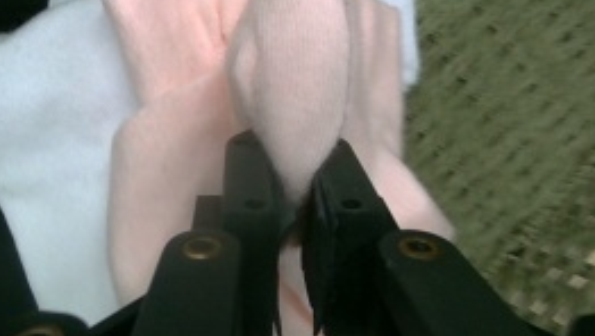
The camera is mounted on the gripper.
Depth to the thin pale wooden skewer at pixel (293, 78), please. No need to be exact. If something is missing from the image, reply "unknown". unknown
Figure out whether pixel (205, 241) or pixel (459, 89) is nearer the camera. pixel (205, 241)
Is there a pink sock in view? Return a boolean. true
How far does pixel (248, 212) lie from the point of view of this shot? No need to be exact. 8 centimetres
